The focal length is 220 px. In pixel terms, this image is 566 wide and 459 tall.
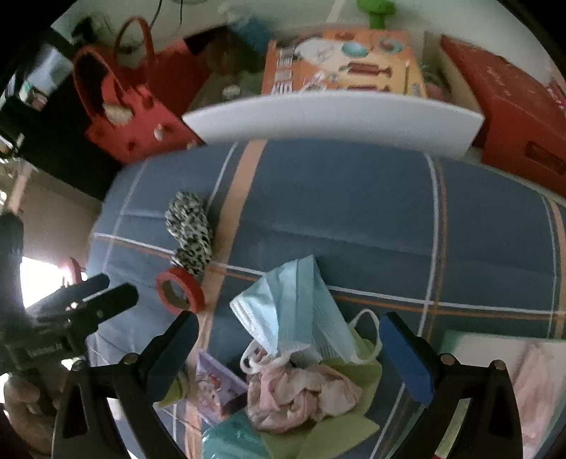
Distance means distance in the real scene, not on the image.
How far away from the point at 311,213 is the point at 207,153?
0.580 ft

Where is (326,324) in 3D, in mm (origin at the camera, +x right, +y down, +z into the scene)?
(30, 57, 153)

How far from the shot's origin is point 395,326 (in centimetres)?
8.7

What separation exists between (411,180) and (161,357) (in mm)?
233

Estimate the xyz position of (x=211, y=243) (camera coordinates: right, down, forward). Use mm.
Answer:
(-80, -6, 222)

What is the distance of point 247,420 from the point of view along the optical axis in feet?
0.395

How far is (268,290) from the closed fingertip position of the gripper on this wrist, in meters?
0.034

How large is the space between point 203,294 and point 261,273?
6.2cm

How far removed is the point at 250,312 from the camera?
158 mm

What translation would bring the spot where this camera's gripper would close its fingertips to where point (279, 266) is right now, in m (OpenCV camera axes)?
(-0.007, -0.021, 0.059)

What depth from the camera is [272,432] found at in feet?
0.346

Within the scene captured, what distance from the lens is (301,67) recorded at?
0.233 meters

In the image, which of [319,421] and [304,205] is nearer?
[319,421]

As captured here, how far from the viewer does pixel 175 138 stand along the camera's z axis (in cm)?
31.8

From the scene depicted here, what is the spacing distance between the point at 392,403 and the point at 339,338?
0.088m

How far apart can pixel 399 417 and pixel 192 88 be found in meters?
0.506

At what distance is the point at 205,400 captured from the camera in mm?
159

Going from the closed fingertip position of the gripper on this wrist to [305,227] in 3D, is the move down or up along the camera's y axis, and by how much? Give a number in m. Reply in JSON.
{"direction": "up", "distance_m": 0.056}

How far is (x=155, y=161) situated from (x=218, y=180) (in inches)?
6.69

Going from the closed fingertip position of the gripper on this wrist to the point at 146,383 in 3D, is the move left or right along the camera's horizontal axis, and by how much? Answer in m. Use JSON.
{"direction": "left", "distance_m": 0.051}

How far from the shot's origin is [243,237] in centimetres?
21.4

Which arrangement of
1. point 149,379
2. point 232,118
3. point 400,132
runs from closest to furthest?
point 149,379, point 400,132, point 232,118

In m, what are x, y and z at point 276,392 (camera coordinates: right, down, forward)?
(-0.006, 0.095, 0.122)

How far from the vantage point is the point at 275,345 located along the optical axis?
0.137 m

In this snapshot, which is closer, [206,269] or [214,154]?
[206,269]

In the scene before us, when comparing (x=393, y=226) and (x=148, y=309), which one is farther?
(x=148, y=309)

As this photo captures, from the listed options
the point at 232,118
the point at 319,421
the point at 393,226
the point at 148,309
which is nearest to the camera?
the point at 319,421
